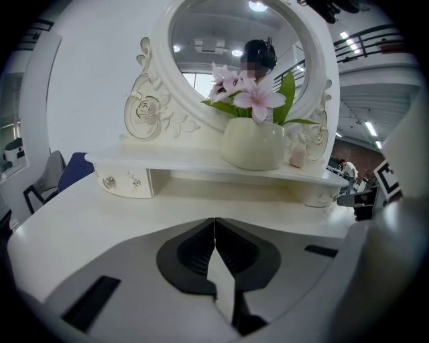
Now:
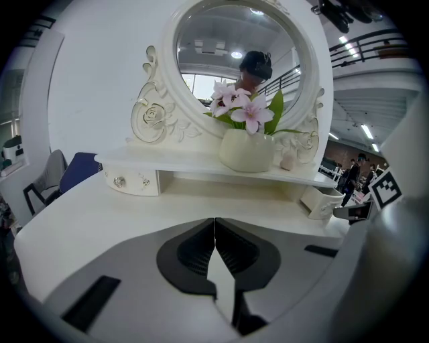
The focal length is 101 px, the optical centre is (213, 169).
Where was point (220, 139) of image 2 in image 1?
[221, 133]
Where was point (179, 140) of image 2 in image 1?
[175, 135]
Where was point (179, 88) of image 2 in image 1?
[175, 79]
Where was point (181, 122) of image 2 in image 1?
[178, 115]
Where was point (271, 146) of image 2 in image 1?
[281, 138]
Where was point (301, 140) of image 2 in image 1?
[311, 134]
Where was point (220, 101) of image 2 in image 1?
[220, 88]
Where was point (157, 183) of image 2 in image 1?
[150, 183]
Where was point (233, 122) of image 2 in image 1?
[236, 109]
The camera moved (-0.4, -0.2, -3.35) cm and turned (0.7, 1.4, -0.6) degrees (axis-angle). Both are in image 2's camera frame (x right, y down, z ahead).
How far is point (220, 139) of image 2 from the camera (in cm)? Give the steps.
In image 1: (221, 133)
Lens distortion: small
Corrected for the turn = (221, 133) rotated by (-0.7, -1.4, 0.6) degrees = (219, 135)
Shift in y = 135 - 139 = -4 px, too small to triangulate
Estimated depth: about 28.3 cm
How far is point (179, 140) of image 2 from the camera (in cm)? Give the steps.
In image 1: (175, 135)
Lens distortion: small
Corrected for the turn = (175, 135) rotated by (-0.7, -1.4, 0.6) degrees = (173, 136)
Shift in x = 173 - 179 = -6 px, too small to triangulate
Estimated depth: about 28.1 cm
